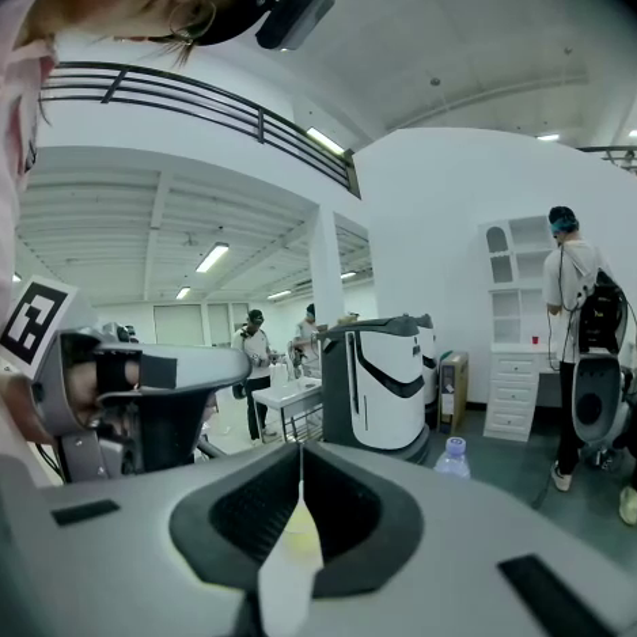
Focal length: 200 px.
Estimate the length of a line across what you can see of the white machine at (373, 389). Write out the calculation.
Actual size ≈ 68.0 cm
Endpoints: (323, 392), (422, 388)
Size in pixels = sqrt((422 - 323)^2 + (392 - 388)^2) = 99 px
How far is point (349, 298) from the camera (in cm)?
535.5
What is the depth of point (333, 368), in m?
1.412
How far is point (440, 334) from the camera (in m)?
1.975
